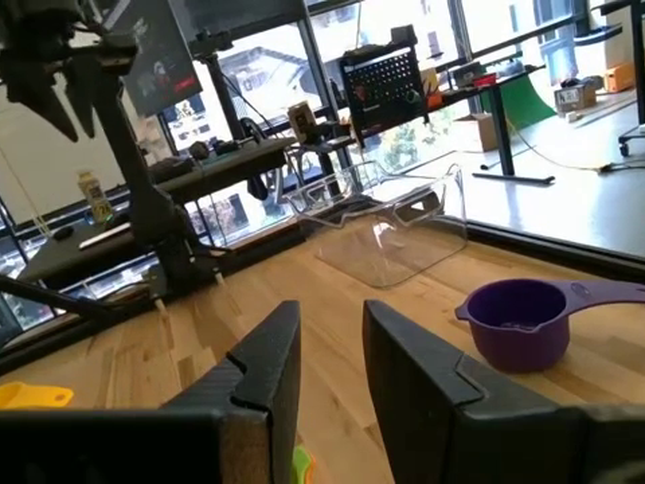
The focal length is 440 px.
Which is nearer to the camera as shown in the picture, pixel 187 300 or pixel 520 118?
pixel 187 300

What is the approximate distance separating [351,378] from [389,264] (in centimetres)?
22.8

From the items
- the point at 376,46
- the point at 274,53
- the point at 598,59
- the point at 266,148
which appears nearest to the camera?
the point at 266,148

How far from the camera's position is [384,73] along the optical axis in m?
2.359

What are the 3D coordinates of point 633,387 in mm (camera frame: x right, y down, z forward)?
(210, 99, 306)

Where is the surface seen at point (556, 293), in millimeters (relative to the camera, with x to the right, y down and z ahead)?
(184, 41, 353)

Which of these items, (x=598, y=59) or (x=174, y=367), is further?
(x=598, y=59)

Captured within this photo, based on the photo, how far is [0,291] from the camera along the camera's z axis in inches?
24.73

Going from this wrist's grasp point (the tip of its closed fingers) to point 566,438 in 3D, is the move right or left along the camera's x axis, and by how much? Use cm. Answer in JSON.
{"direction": "right", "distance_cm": 1.8}

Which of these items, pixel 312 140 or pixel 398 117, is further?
pixel 312 140

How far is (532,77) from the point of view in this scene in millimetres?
4022

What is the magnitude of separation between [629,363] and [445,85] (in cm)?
281.7

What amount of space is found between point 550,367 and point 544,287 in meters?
0.064

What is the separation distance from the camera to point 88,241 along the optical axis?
1.120m

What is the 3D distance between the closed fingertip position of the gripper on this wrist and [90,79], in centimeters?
43.3

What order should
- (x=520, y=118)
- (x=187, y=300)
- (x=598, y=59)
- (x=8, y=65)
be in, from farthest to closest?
1. (x=598, y=59)
2. (x=520, y=118)
3. (x=187, y=300)
4. (x=8, y=65)

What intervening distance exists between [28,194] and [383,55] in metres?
2.322

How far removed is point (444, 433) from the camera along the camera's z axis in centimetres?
6.3

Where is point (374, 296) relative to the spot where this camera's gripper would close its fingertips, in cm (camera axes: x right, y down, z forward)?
(5.8, 4.7, 42.6)

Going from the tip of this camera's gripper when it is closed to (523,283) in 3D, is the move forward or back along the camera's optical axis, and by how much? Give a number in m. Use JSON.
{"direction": "forward", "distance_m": 0.268}

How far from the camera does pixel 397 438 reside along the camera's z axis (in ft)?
0.270

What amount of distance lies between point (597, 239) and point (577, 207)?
453 millimetres

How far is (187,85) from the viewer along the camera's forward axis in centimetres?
114.9

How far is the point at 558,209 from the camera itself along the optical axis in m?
2.658

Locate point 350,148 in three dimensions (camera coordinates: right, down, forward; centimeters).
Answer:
(16.2, -56.3, 264.5)

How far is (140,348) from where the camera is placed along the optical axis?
1.947 feet

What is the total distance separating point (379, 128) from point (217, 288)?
6.189ft
